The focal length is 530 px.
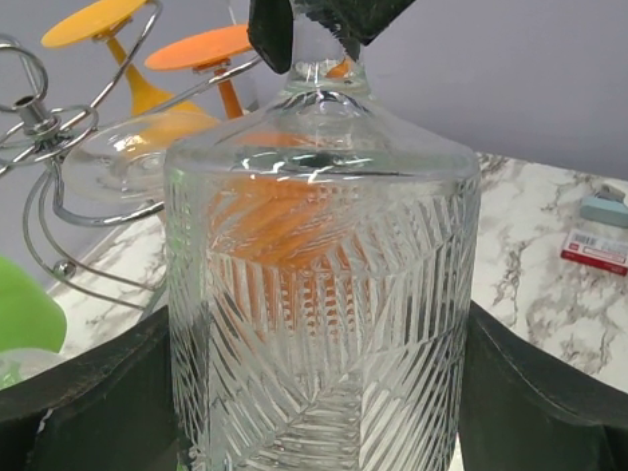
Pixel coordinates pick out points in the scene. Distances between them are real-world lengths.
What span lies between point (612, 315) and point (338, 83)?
51.7cm

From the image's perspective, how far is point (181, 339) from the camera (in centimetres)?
10.7

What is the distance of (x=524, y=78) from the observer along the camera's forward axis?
669mm

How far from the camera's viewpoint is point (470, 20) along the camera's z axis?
2.161ft

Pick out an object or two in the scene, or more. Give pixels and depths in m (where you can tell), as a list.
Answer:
- wine glass rack (30, 127)
- marble table (559, 303): 0.530 m

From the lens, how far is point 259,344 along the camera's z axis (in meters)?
0.093

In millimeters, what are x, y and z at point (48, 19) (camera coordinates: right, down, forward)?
(-299, -244, 611)

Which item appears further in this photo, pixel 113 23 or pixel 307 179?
pixel 113 23

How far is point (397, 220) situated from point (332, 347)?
25mm

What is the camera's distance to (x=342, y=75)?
0.098 metres

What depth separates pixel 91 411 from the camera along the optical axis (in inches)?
3.13

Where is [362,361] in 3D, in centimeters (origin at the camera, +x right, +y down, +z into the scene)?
(0.9, 2.3, 9.3)

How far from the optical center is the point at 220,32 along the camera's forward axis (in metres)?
0.314

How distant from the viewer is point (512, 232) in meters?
0.614

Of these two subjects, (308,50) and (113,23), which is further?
(113,23)

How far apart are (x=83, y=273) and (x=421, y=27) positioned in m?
0.553

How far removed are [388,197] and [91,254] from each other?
0.709 m
